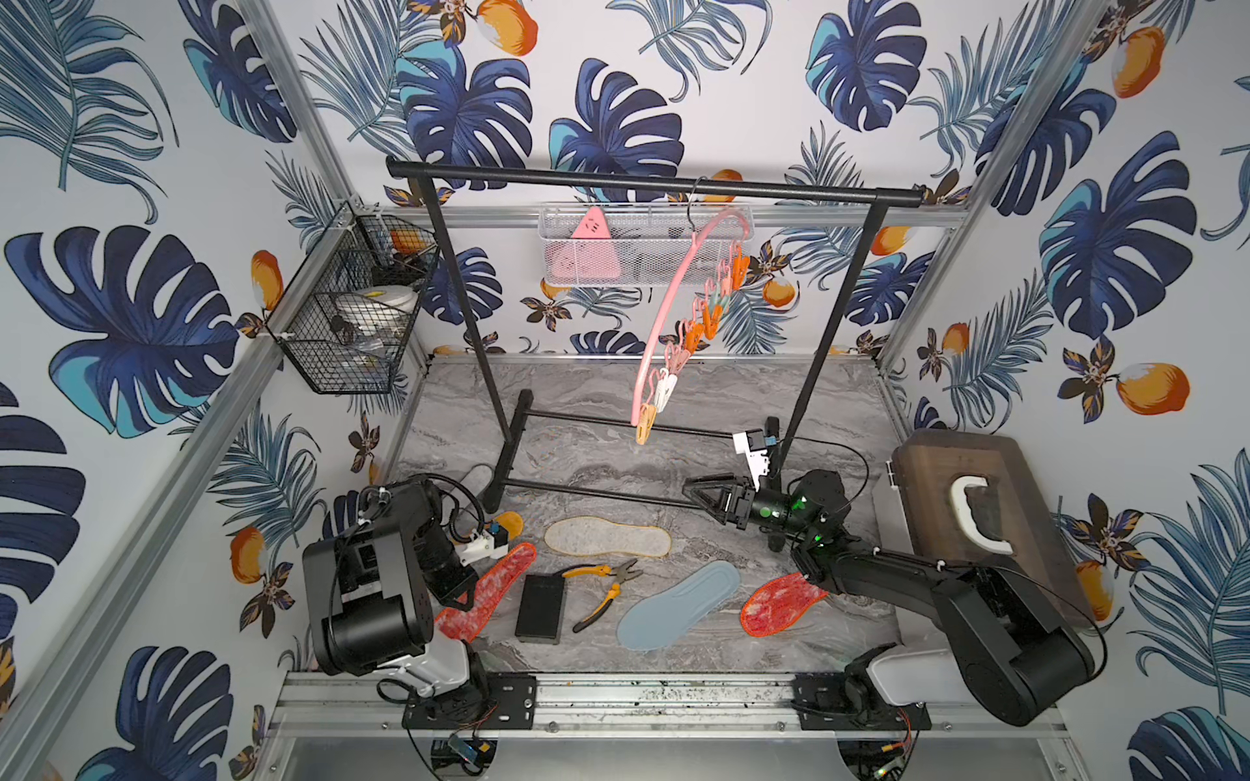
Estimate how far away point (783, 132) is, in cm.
85.1
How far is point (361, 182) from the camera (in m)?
0.917
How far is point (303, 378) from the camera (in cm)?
77.4
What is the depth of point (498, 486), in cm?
98.7
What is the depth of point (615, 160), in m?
0.889
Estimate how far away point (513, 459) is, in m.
1.049
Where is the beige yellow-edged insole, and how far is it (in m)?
(575, 536), 0.930 m
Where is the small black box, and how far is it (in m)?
(538, 619), 0.808 m
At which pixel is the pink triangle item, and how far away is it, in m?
(585, 256), 0.897 m
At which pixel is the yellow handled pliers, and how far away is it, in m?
(624, 571), 0.884 m
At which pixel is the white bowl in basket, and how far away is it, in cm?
(381, 310), 81.3 cm
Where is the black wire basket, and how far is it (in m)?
(342, 317), 0.855 m
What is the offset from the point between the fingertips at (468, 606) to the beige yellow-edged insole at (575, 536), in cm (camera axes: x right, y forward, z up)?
17.6, 9.0, 9.9
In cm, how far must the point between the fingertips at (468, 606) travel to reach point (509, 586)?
7.5
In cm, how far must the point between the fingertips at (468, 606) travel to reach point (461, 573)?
10.3
